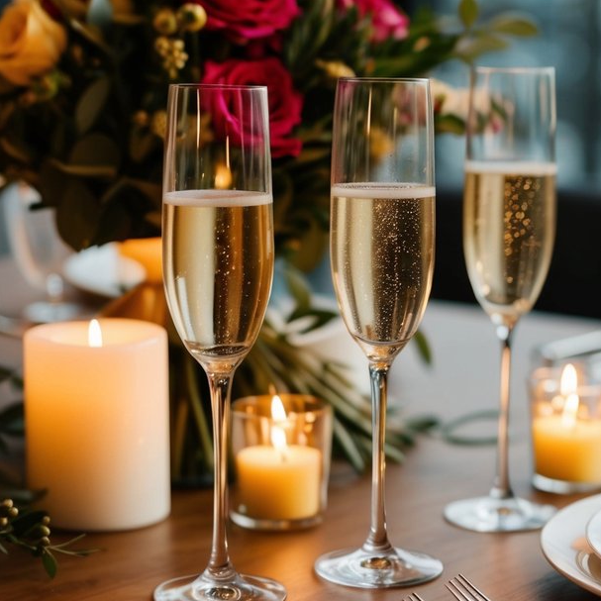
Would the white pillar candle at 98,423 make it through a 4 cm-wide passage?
no
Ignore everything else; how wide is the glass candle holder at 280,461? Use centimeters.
I'd put it at 4.9 cm.
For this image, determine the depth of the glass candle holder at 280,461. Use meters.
Maybe 1.061 m.
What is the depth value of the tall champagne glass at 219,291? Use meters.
0.937 m or so.
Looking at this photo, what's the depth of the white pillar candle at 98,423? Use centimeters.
Roughly 106.1 cm.
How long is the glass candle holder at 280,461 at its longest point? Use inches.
Around 2.7 in, longest side.
